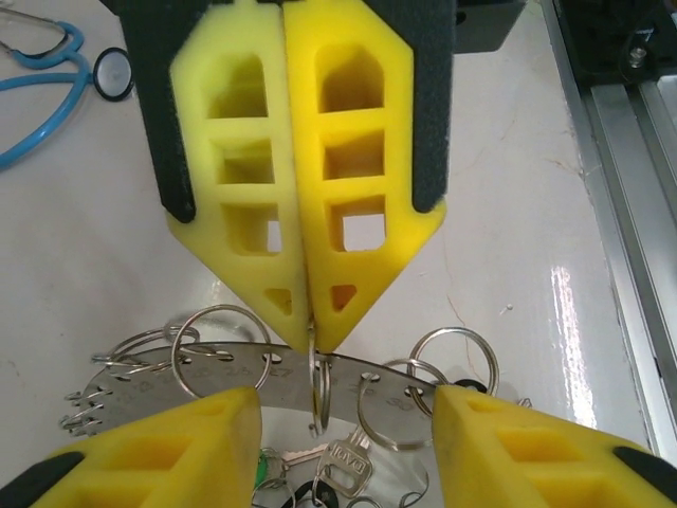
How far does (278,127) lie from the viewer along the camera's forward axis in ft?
0.221

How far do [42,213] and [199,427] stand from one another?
1.050 ft

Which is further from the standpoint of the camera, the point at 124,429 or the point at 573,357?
the point at 573,357

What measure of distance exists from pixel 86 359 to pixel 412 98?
0.259m

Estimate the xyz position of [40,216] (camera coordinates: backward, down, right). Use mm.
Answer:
(-313, -28, -227)

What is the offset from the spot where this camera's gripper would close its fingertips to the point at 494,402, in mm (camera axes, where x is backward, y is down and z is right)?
(14, -6, 28)

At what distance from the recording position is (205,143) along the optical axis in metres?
0.069

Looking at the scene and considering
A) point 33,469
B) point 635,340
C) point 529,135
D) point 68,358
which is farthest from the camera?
point 529,135

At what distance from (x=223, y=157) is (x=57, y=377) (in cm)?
24.2

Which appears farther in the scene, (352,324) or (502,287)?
(502,287)

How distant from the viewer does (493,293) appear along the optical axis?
226 millimetres

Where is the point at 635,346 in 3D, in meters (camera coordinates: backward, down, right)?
(-0.201, 0.046, 0.145)

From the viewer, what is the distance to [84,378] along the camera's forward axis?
0.789 feet

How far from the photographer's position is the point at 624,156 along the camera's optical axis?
257 millimetres

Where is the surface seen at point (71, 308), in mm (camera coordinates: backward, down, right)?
(-266, 36, -173)

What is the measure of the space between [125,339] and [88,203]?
0.124m

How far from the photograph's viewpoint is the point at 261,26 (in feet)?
0.204

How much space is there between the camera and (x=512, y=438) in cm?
7.1

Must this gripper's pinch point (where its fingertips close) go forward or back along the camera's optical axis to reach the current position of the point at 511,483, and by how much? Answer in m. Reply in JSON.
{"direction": "back", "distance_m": 0.037}

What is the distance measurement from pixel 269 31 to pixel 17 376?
0.282 metres

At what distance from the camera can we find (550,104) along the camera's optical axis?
0.940ft

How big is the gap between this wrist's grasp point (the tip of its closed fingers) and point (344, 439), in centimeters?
12.0

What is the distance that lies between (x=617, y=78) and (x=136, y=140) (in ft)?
1.190

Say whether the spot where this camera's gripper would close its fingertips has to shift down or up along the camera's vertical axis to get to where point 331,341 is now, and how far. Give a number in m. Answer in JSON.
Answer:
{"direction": "up", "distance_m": 0.017}

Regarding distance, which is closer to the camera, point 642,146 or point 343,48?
point 343,48

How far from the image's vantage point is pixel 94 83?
376 mm

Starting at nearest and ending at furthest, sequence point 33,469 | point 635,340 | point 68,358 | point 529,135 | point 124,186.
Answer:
point 33,469
point 635,340
point 68,358
point 529,135
point 124,186
